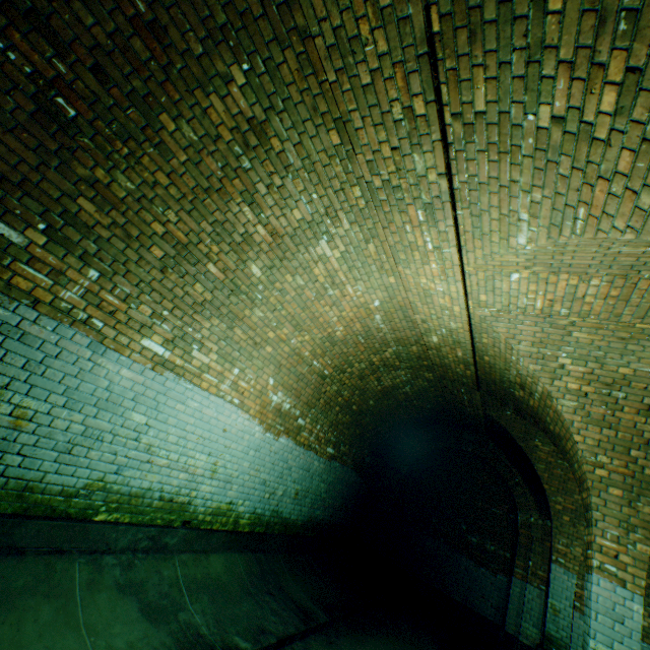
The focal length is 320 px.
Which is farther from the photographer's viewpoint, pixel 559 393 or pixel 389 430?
pixel 389 430

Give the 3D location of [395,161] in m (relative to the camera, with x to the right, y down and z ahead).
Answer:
(0.65, -1.51, 3.00)

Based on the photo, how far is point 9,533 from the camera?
2.75 meters

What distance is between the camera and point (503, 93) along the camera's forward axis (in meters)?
2.22

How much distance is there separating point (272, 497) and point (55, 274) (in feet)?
16.1

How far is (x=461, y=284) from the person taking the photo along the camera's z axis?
13.5 ft

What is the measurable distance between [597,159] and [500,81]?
0.81m

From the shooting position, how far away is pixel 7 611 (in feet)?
7.98

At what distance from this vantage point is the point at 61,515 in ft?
10.3

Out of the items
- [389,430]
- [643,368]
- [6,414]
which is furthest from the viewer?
[389,430]

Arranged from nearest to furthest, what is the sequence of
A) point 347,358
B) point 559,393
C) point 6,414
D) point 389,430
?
point 6,414, point 559,393, point 347,358, point 389,430

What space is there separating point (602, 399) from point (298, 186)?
4.79m

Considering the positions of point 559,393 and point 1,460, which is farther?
point 559,393

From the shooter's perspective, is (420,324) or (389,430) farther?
(389,430)

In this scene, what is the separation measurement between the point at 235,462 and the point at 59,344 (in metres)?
3.00

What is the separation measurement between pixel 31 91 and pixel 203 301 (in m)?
2.23

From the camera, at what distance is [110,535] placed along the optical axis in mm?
3461

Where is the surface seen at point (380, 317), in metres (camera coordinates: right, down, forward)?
(0.95, -0.13, 5.58)

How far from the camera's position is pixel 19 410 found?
2.78 m

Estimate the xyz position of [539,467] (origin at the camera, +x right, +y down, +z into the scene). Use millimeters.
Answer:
(5262, 3495, 7961)

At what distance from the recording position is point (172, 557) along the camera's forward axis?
399 centimetres

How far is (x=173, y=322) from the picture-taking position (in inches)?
148

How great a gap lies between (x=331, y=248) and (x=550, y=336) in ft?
10.3
